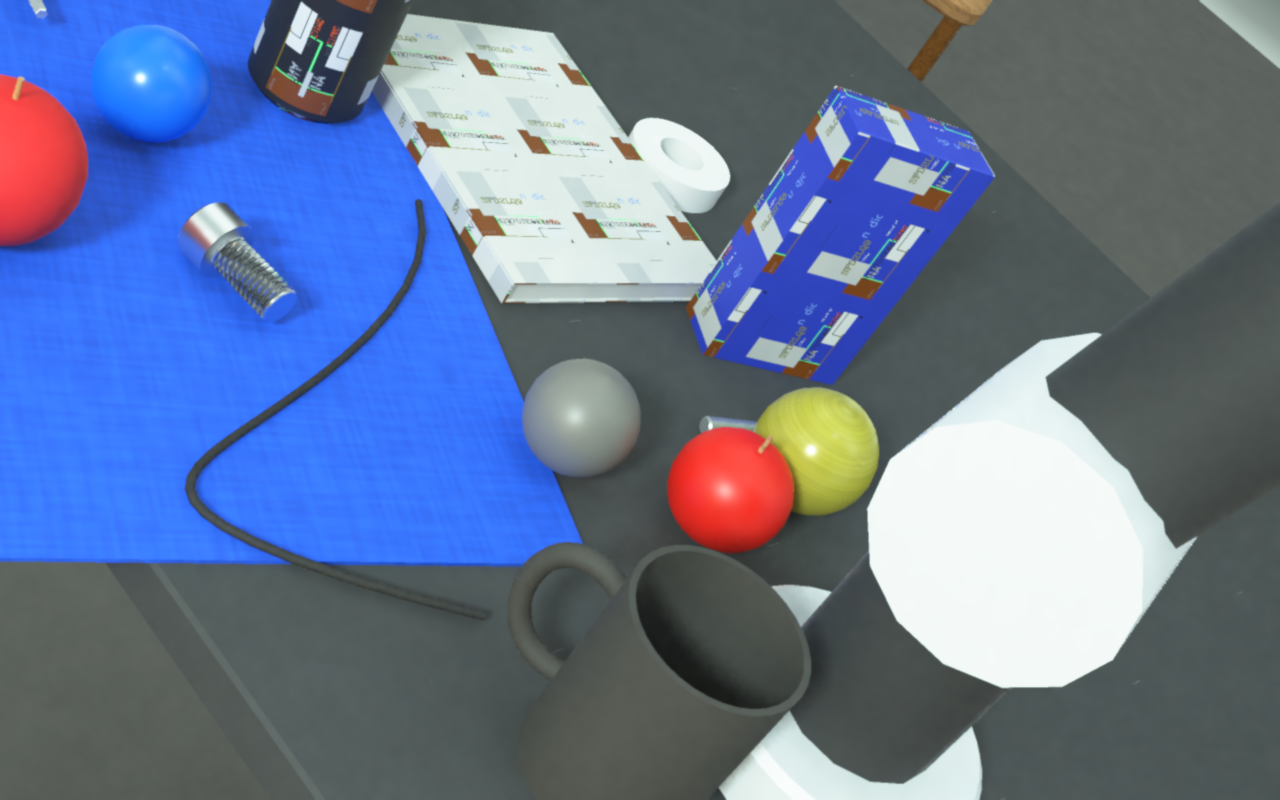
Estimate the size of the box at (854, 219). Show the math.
Actual size: about 17.1 cm
Edges: (755, 366), (924, 117)
Apparent size = sqrt((924 - 755)^2 + (366 - 117)^2) = 301 px
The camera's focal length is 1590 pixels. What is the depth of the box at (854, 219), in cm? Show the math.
Distance from the camera = focal length * actual size / apparent size = 1590 * 17.1 / 301 = 90.3 cm
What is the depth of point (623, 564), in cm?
74.8
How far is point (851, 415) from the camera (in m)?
0.807
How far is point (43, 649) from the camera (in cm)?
137.8
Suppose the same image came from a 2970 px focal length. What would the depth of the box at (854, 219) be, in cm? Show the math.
Distance from the camera = focal length * actual size / apparent size = 2970 * 17.1 / 301 = 168.7 cm
